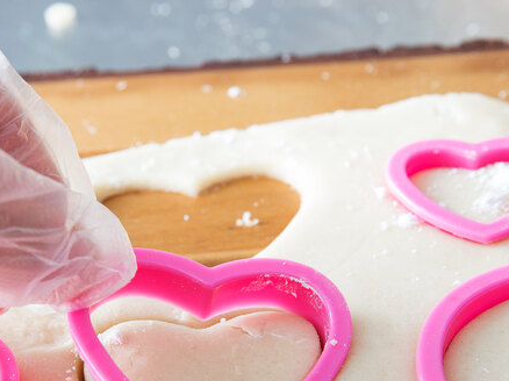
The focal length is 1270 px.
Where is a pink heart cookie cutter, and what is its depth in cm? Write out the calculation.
Position in the image: (208, 304)
Edge pixels: (92, 374), (345, 307)
Span in pixels = √((345 − 92)² + (374 − 307)²) = 262 px
Real span ≈ 5.6 cm
Depth = focal length × real span / span in pixels = 1270 × 5.6 / 262 = 27.1 cm
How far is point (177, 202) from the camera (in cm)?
32.9
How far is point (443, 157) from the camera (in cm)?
31.5
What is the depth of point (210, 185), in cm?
33.0
